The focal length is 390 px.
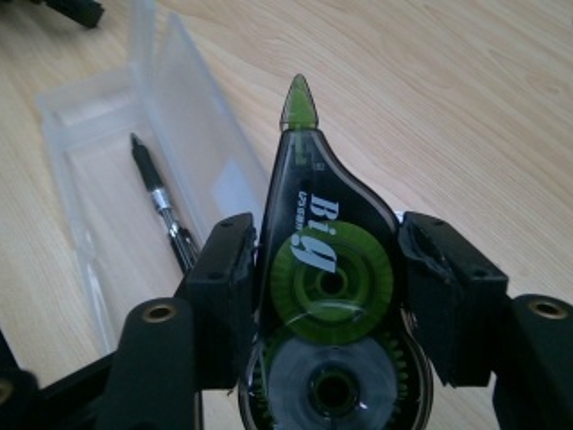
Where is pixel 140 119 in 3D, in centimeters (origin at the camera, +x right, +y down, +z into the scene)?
(-11.3, -7.4, 30.4)

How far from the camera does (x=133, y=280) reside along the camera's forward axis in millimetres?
246

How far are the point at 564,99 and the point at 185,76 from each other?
0.308 meters

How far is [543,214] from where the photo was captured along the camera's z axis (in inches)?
10.26

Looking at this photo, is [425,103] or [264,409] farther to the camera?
[425,103]

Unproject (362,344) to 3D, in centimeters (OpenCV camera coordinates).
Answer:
(1.7, 2.9, 8.7)

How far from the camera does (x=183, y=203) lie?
271 millimetres

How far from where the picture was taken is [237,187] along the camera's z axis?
27.5 cm

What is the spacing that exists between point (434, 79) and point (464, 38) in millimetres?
60

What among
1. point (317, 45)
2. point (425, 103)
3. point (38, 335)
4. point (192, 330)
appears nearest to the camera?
point (192, 330)

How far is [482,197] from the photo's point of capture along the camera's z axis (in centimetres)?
26.7

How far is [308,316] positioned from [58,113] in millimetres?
304

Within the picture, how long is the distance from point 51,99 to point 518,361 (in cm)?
35.8

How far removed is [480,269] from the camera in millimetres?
70

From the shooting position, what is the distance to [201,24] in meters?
0.352

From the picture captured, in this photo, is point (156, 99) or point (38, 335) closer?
point (38, 335)

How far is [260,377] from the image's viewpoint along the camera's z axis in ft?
0.291
